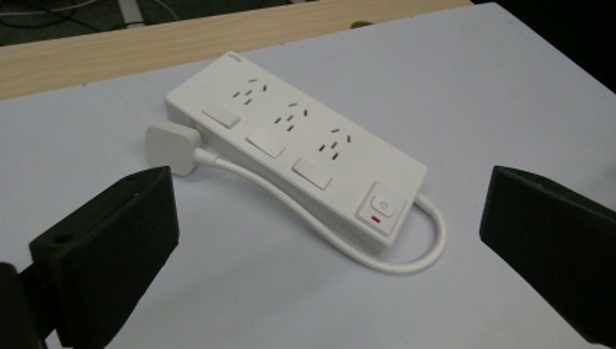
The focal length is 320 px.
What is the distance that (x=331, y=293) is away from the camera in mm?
220

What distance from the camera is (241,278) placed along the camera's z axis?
0.215 metres

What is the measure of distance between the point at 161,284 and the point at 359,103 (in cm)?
23.8

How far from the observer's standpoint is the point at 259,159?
0.239 m

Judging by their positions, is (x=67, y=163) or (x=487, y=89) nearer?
(x=67, y=163)

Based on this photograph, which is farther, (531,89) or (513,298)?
(531,89)

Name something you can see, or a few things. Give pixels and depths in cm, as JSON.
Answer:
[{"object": "strip", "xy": [305, 149], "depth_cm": 25.1}, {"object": "white plug", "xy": [170, 138], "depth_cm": 22.5}]

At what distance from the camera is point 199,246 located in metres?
0.221

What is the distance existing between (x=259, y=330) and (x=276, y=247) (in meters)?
0.056

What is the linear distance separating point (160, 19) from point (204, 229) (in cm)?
137.1

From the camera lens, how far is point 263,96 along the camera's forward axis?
0.896ft

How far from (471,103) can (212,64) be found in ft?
0.922

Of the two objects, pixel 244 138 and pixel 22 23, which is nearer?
pixel 244 138

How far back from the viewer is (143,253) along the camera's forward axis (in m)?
0.074

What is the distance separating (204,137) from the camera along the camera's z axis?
259 millimetres

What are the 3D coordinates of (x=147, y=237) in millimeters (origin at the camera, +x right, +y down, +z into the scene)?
(-39, 15, 76)

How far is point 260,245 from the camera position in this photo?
0.229 m

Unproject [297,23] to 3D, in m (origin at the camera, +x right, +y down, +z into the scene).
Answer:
(-0.015, -0.198, 0.413)
